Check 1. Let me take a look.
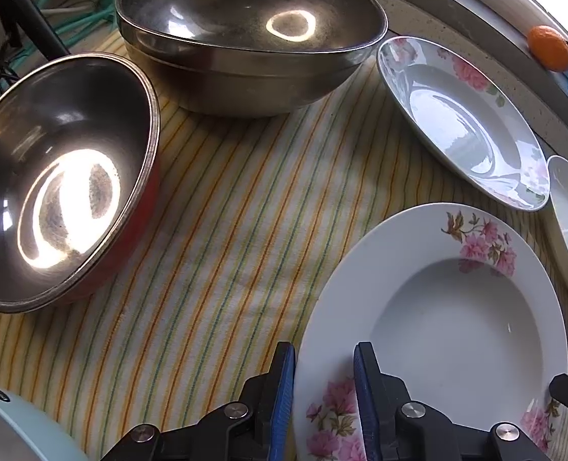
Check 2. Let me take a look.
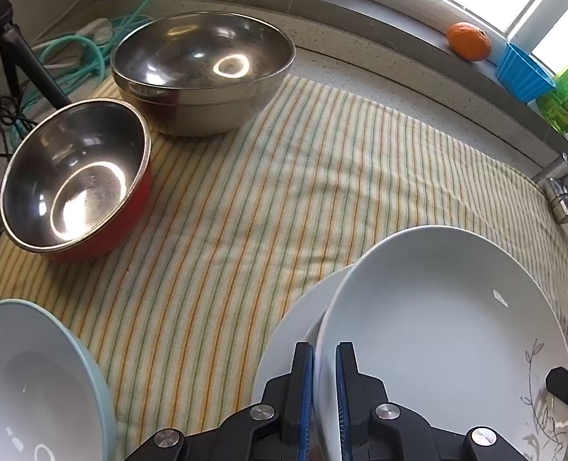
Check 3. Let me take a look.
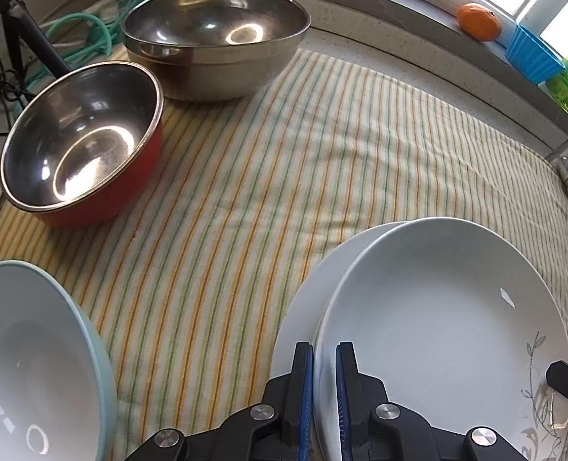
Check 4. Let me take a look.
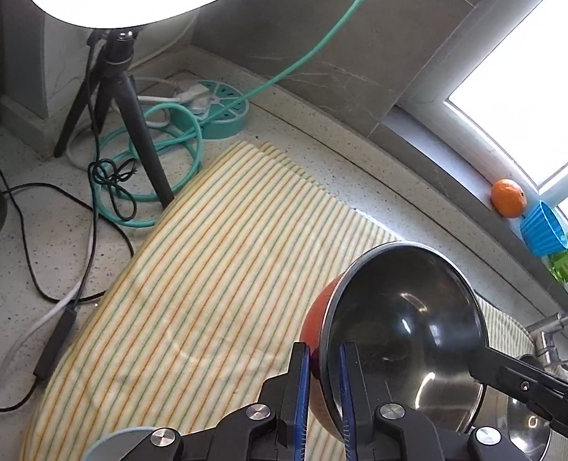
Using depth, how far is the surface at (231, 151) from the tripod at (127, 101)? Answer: About 149 mm
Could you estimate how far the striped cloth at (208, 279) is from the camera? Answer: About 262 mm
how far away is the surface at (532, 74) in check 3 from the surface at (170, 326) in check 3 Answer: About 590 mm
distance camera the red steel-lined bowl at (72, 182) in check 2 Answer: About 187 mm
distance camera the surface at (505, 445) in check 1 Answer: About 47 mm
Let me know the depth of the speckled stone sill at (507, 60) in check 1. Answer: About 291 mm
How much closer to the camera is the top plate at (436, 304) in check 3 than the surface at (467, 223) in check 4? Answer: 322 mm
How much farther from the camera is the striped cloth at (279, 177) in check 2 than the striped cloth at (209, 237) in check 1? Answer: 90 mm
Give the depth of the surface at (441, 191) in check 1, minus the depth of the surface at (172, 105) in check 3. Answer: -39 mm
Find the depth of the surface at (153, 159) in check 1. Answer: About 97 mm
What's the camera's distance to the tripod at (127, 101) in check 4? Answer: About 228 mm
